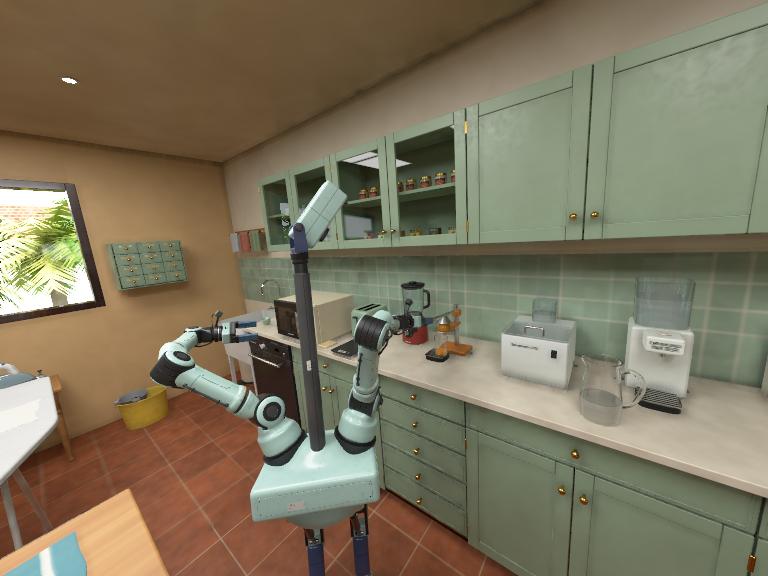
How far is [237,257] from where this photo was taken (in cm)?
351.0

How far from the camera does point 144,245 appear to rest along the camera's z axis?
2.625 meters

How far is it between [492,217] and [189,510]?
2.419 m

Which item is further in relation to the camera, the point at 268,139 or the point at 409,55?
the point at 268,139

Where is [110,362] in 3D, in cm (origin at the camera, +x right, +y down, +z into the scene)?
(-258.6, 70.4, 265.4)

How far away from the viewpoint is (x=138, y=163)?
107.34 inches

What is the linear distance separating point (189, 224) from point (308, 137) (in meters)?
1.776

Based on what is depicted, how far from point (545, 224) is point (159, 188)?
3498 millimetres

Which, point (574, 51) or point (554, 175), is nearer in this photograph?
point (554, 175)

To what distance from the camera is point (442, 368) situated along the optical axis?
1.400m

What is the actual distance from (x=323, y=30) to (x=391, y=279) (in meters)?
1.419

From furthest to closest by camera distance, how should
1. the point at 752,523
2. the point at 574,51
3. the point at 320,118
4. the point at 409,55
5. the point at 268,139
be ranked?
the point at 268,139, the point at 320,118, the point at 409,55, the point at 574,51, the point at 752,523

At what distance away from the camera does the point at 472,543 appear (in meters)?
1.329

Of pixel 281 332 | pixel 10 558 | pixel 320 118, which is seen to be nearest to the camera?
pixel 10 558

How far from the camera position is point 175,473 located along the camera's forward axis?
6.610 ft

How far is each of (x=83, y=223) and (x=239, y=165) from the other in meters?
1.446

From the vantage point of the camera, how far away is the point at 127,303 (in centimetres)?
272.4

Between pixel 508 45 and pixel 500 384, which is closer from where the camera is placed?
pixel 500 384

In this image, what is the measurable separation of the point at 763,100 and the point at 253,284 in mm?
3728

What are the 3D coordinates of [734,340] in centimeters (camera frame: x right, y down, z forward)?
(136.0, 20.4, 108.9)

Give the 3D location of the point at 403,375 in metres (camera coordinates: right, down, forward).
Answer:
(0.094, 0.423, 1.358)

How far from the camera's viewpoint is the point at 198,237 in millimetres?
3163

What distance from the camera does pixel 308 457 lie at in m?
0.913
